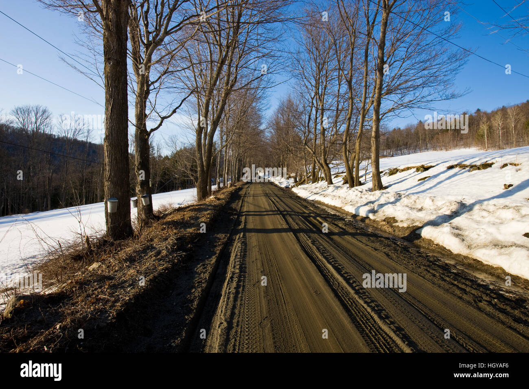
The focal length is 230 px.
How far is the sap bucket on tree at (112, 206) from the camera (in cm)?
525.0
